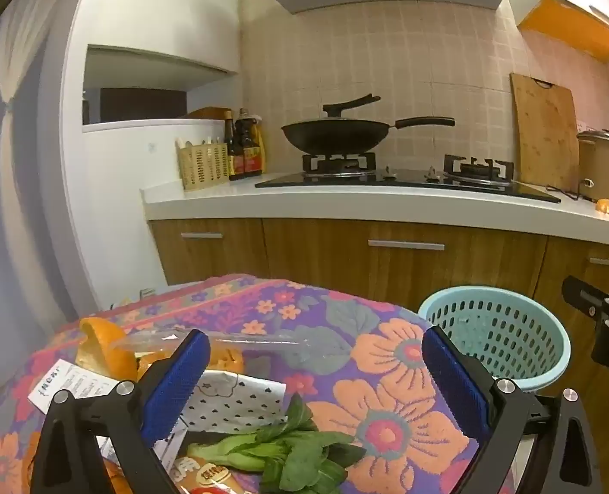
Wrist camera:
how far away is the spot at pixel (320, 433) from the camera in this shot
A) 0.046 meters
B) 0.136 meters
C) 0.066 meters
D) 0.095 meters
B)
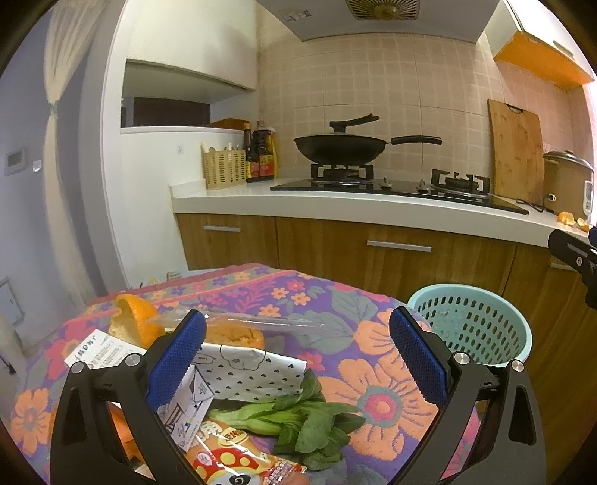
how far away is the spot at pixel (345, 315) from the camera in this shot
A) 0.463 meters
B) 0.276 meters
B)
